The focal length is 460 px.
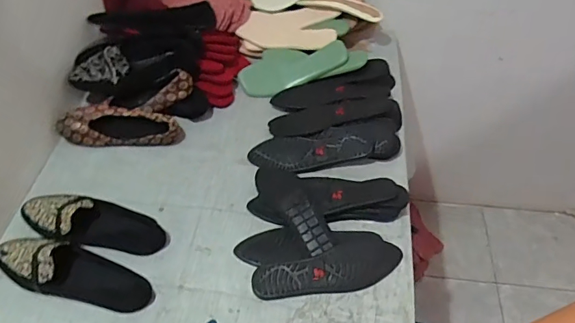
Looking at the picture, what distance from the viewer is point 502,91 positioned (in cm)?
145.4

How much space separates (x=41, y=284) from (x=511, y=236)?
5.072 ft

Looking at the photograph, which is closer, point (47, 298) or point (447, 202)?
point (47, 298)

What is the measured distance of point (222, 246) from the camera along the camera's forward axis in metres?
0.782

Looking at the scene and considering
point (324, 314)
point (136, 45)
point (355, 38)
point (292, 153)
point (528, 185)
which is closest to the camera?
point (324, 314)

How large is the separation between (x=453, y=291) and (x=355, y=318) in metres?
0.968

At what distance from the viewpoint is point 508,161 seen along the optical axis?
1.654 meters

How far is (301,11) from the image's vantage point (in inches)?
42.79

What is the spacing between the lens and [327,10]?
1.071m

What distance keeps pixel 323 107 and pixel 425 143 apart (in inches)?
30.51

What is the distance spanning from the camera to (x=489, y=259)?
162.4cm

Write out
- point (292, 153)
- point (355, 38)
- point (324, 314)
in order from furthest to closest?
point (355, 38), point (292, 153), point (324, 314)

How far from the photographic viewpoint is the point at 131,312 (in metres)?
0.710

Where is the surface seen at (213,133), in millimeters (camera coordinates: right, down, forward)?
(-149, -57, 932)

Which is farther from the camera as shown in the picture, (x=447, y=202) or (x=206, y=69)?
(x=447, y=202)

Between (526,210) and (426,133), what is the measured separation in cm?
56.2

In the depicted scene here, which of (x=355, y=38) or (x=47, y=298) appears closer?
(x=47, y=298)

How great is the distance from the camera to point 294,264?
737 millimetres

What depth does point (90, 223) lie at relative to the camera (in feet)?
2.560

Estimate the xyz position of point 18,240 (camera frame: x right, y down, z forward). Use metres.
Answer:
(-0.435, 0.127, 0.761)

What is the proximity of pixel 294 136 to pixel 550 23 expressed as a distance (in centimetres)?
90.4

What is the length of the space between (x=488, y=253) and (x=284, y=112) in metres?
1.094

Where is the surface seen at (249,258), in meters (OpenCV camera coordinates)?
(-0.063, 0.160, 0.762)
